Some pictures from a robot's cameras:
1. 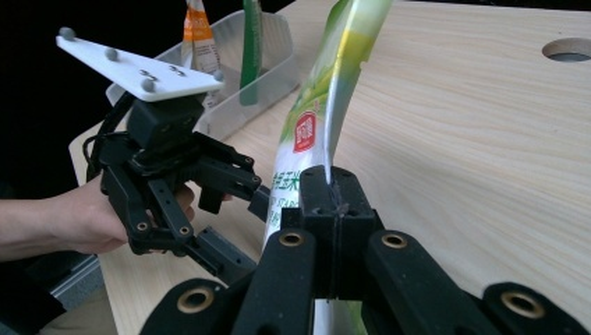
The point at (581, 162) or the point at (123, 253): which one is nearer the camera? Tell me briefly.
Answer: Closer: the point at (581, 162)
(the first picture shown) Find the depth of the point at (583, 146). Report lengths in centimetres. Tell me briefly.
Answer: 24 centimeters or so.
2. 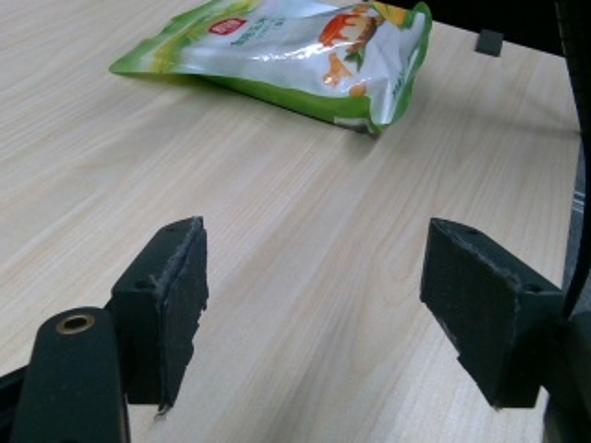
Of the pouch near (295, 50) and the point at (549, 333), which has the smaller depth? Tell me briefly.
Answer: The point at (549, 333), it seems.
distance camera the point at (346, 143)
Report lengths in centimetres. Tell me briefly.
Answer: That's 26 centimeters.
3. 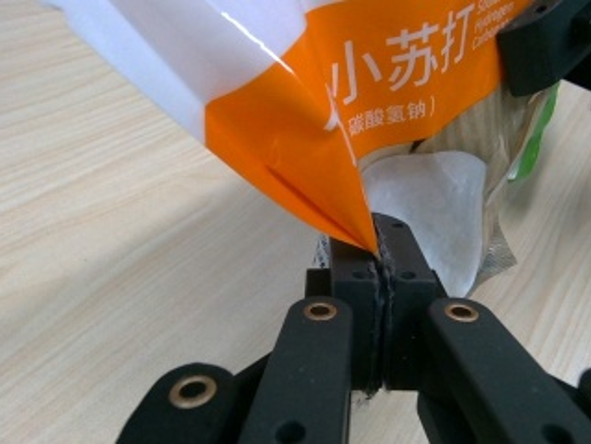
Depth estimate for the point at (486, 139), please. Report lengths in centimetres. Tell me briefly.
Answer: The point at (486, 139) sits about 12 centimeters away.
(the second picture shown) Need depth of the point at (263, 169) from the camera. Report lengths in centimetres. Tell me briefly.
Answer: I'd estimate 23 centimeters.
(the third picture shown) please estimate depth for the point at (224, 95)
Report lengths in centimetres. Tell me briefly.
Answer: Its depth is about 7 centimeters.
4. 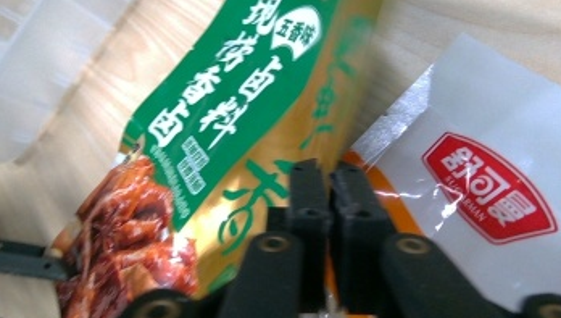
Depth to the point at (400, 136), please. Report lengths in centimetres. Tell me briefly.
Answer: Roughly 13 centimeters from the viewpoint.
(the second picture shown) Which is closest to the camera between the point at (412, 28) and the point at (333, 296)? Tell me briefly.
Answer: That would be the point at (333, 296).
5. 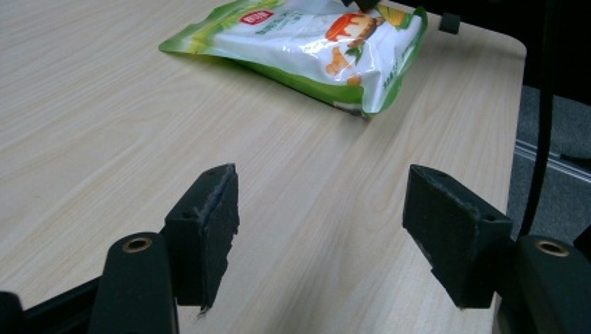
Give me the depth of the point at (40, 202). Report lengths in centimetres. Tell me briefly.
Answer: Approximately 17 centimeters.
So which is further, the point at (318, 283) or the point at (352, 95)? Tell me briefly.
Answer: The point at (352, 95) is further away.
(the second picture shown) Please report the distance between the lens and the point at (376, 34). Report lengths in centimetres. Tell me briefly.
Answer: Roughly 25 centimeters from the viewpoint.
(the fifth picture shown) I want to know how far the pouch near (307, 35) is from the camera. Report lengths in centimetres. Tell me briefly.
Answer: It's roughly 23 centimeters from the lens.
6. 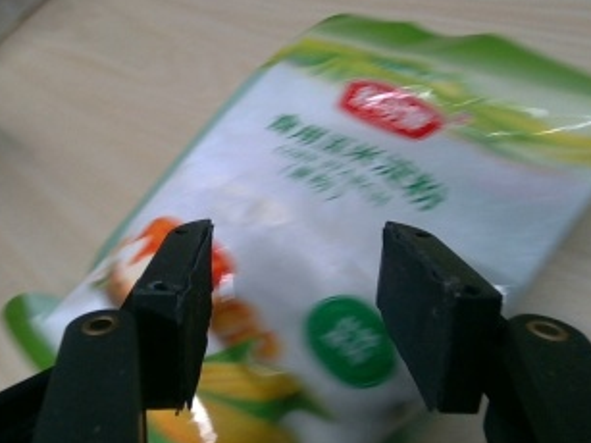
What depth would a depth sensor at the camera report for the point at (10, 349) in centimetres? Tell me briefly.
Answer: 17 centimeters or so.
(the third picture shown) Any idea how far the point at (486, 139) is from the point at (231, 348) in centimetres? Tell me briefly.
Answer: The distance is about 12 centimeters.
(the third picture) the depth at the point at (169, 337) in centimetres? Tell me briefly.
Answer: It's 16 centimeters away.
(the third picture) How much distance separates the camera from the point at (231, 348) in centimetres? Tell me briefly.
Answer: About 16 centimeters from the camera.
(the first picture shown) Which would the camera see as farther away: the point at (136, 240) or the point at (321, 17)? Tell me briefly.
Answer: I think the point at (321, 17).
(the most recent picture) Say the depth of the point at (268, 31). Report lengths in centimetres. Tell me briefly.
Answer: It's roughly 23 centimeters from the lens.
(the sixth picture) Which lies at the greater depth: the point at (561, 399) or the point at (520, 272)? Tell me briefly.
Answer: The point at (520, 272) is the more distant one.
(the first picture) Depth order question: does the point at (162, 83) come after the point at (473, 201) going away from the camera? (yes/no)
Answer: no
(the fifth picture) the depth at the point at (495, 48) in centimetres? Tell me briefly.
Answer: 32 centimeters.
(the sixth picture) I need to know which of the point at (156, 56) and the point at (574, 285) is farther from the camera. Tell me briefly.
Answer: That's the point at (156, 56).
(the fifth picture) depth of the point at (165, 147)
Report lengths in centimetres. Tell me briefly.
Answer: Depth: 20 centimeters.
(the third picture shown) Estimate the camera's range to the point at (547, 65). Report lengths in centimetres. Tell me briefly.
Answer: Maybe 11 centimeters.
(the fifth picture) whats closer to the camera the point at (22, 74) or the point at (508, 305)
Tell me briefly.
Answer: the point at (508, 305)
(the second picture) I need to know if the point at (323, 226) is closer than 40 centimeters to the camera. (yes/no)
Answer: yes
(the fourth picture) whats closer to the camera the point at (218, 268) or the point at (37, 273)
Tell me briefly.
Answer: The point at (218, 268), it seems.
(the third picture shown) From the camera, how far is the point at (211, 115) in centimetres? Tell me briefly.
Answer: About 7 centimeters from the camera.
